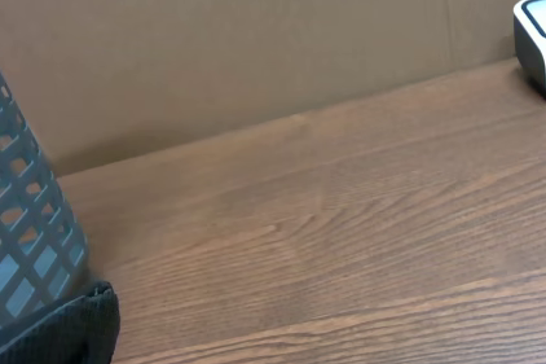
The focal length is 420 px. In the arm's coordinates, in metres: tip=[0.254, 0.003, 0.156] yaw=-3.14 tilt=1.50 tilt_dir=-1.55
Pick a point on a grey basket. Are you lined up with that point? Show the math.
Grey basket: at (1, 241)
Going straight down, the gripper lands: below the picture
Error right in the picture ~ -0.262 m
Error up in the picture ~ 0.160 m
Picture right, in the arm's axes = (cos(yaw), sin(yaw)) = (cos(-3.14), sin(-3.14)) = (-1.000, -0.002)
Picture up, in the arm's axes = (-sin(yaw), cos(yaw)) = (0.002, -1.000)
Move = error right * picture right + error up * picture up = -0.262 * (-1.000, -0.002) + 0.160 * (0.002, -1.000) = (0.262, -0.159) m
Goal = tip + move = (0.254, 0.003) + (0.262, -0.159) = (0.516, -0.156) m
Distance to move = sqrt(0.262**2 + (-0.159)**2) = 0.306 m
Lined up (within 0.02 m)? 0.306 >= 0.02, so no
